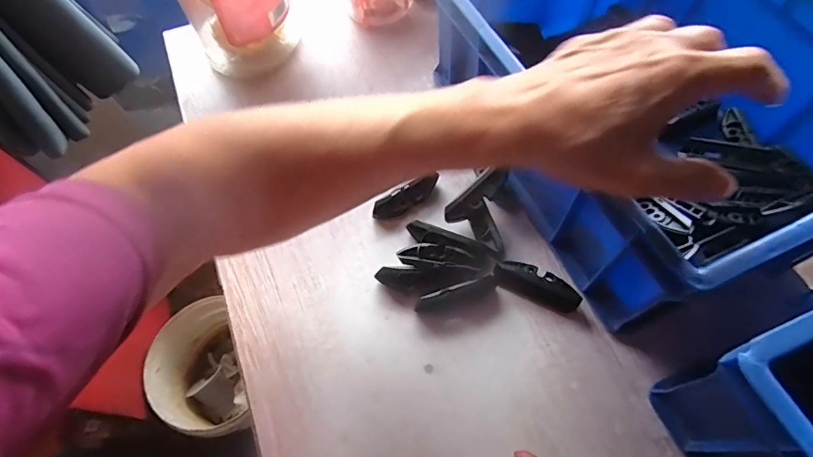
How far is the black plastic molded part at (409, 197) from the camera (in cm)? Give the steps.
Edges: (373, 217), (439, 175)
Actual size: about 7.2 cm
Apparent size = sqrt((439 - 373)^2 + (217 - 175)^2) = 78 px
Focal length: about 440 px
Distance = focal length * actual size / apparent size = 440 * 7.2 / 78 = 40.6 cm
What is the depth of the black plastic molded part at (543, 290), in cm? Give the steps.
Edges: (495, 266), (580, 304)
Actual size: about 7.7 cm
Apparent size = sqrt((580 - 495)^2 + (304 - 266)^2) = 93 px
Distance = focal length * actual size / apparent size = 440 * 7.7 / 93 = 36.4 cm
